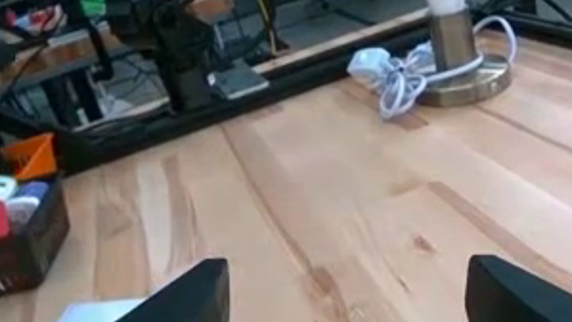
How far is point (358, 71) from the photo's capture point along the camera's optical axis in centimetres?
67.3

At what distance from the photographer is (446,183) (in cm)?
45.3

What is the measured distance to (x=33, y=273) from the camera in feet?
1.546

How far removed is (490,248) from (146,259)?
0.252m

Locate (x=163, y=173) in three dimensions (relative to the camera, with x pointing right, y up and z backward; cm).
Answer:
(-12.1, -1.3, -62.8)

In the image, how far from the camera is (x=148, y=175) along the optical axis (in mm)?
634

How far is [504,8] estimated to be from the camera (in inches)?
29.73

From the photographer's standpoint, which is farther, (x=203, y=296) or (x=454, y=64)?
(x=454, y=64)

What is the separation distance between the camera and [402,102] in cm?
59.4

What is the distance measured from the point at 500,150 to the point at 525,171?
4.4 centimetres

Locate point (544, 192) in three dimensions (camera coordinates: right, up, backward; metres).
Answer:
(0.171, -0.021, -0.407)

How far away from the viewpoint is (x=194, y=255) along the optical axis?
18.10 inches

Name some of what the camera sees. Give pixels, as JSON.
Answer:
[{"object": "coiled cord", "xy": [400, 91]}]

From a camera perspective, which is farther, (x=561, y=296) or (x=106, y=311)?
(x=106, y=311)

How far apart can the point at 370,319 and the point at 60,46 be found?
1.484m

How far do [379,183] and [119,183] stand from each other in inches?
11.17

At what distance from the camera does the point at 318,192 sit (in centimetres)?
49.6

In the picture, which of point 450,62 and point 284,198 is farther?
point 450,62
